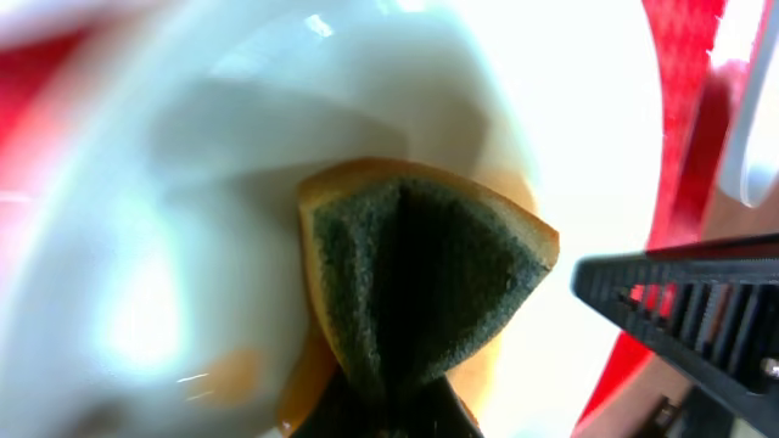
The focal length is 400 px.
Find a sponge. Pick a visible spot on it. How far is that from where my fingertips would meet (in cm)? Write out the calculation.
Where the fingertips would meet: pixel (387, 359), depth ≈ 9.5 cm
Sponge: pixel (429, 256), depth ≈ 7.7 cm
Ahead = object depth - fingertip depth = 7.7 - 9.5 = -1.8 cm
Right of the fingertips ≈ 0.8 cm
Down from the fingertips ≈ -2.7 cm
Distance = √(ahead² + right² + down²) = √((-1.8)² + 0.8² + (-2.7)²) = 3.3 cm
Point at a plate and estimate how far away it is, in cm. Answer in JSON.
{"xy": [236, 93], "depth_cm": 6.7}
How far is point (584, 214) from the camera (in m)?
0.146
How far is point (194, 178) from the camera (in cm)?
6.8
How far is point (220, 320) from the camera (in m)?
0.079
